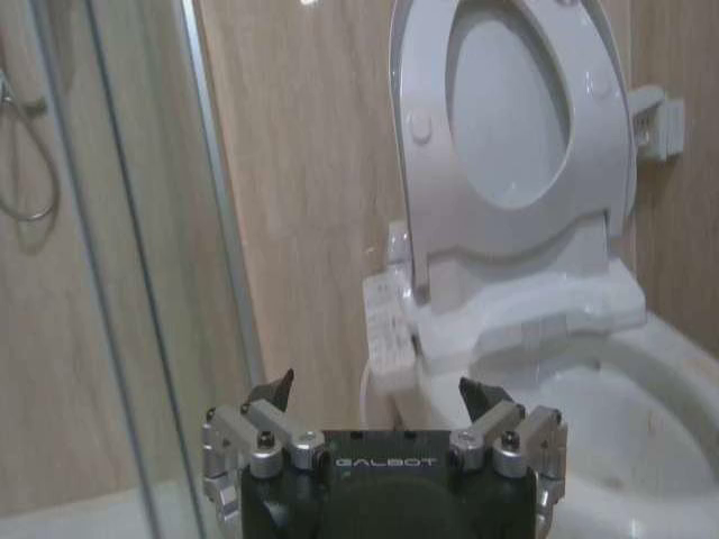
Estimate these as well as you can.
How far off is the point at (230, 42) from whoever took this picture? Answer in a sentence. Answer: The distance from the camera to the point at (230, 42) comes out to 91.8 cm.
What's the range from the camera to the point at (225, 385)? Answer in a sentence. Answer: The image puts the point at (225, 385) at a depth of 90.2 cm.
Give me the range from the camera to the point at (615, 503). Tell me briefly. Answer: The point at (615, 503) is at a depth of 30.9 cm.
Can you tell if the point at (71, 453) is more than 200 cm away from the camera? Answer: No
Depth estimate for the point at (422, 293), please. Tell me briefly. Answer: The depth at the point at (422, 293) is 66.7 cm.
